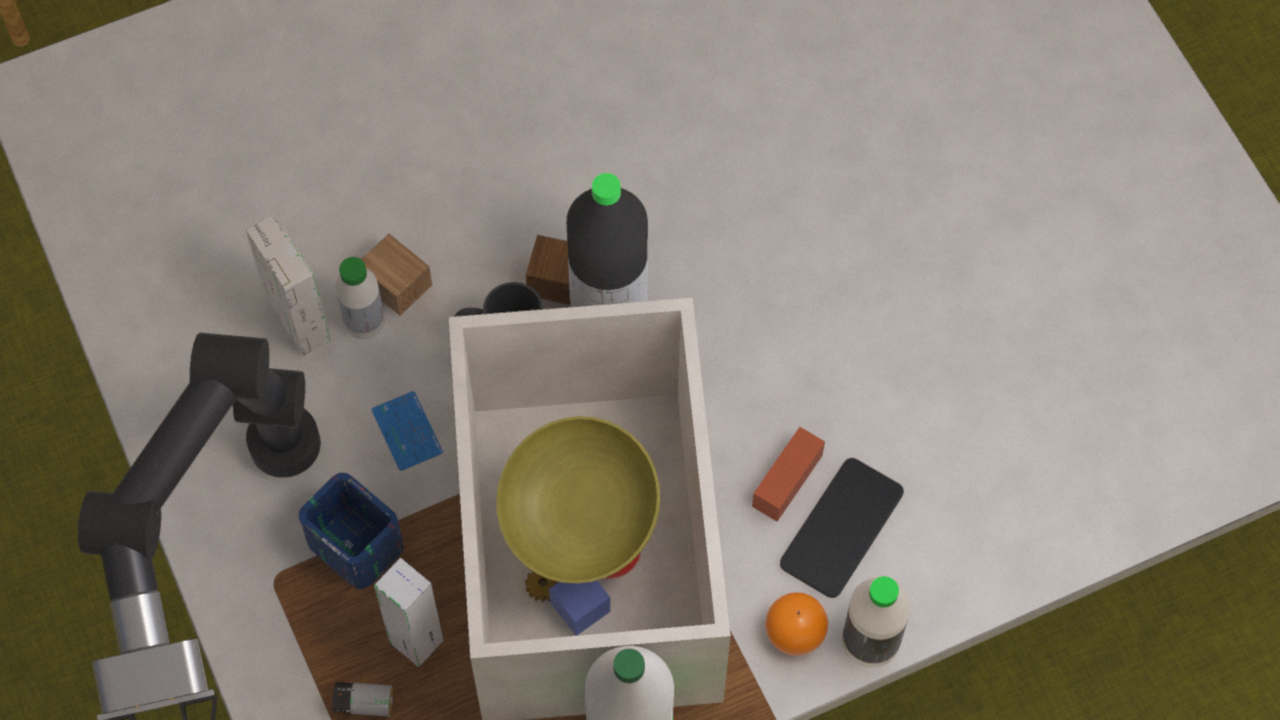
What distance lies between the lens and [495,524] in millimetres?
2730

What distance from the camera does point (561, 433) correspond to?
101.32 inches

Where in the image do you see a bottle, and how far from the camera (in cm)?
(359, 299), 274.5 cm

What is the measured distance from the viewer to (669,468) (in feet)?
9.052

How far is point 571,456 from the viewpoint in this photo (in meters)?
2.586

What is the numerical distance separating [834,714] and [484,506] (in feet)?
3.111

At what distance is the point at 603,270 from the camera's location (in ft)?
8.671

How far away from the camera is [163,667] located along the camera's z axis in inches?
93.18

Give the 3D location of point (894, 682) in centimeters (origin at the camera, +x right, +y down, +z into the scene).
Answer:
(36.6, 46.4, 352.0)

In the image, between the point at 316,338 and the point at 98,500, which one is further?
the point at 316,338

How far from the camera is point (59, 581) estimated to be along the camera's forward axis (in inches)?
141.09

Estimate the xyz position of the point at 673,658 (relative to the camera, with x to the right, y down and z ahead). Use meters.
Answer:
(0.034, 0.304, 2.495)

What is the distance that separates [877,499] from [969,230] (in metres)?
0.367

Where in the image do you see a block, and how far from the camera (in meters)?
(549, 269), 2.810 meters

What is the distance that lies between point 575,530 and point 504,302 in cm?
32.8

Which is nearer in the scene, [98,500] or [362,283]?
[98,500]

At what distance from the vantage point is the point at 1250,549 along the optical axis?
11.836 ft

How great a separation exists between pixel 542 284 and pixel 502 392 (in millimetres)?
148

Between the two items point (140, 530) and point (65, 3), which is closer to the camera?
point (140, 530)
